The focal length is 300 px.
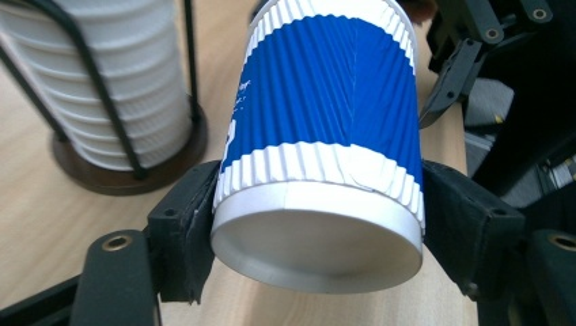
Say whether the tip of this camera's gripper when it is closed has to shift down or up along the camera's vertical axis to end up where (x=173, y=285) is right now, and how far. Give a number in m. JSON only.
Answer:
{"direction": "down", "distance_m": 0.022}

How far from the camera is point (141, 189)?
198 mm

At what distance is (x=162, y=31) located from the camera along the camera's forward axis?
0.15m

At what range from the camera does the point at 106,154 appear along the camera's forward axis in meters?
0.18

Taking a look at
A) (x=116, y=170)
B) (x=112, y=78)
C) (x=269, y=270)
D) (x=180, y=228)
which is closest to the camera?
(x=180, y=228)

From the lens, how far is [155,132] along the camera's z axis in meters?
0.18

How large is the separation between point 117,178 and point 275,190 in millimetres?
172

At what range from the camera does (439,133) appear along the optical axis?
0.960 ft

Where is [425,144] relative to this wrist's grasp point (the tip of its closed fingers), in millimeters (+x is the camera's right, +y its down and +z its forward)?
(122, -25, 168)

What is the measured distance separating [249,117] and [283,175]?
22 mm

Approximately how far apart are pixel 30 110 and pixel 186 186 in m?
0.23

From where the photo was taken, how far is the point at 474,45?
128mm

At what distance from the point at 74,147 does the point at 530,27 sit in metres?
0.27

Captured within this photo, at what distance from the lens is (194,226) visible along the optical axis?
0.232 feet

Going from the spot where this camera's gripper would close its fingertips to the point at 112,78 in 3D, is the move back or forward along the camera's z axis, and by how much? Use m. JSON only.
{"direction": "forward", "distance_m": 0.027}

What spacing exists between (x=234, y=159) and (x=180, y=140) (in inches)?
5.98

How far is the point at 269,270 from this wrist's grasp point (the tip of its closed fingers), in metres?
0.04

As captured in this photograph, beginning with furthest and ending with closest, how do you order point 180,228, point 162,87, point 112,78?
1. point 162,87
2. point 112,78
3. point 180,228

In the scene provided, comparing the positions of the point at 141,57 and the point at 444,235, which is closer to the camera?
the point at 444,235

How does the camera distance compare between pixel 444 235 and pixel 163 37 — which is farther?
pixel 163 37

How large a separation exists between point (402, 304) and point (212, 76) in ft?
0.82

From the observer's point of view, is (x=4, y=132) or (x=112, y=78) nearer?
(x=112, y=78)

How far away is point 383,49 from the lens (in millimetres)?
83

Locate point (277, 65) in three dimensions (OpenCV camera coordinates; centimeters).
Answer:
(-0.3, -2.6, 8.0)

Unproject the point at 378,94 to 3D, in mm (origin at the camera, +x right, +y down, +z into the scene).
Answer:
(23, -17, 74)

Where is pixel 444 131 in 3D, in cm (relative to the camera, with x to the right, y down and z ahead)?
(15.8, -3.3, 29.7)

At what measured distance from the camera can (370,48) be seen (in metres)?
0.08
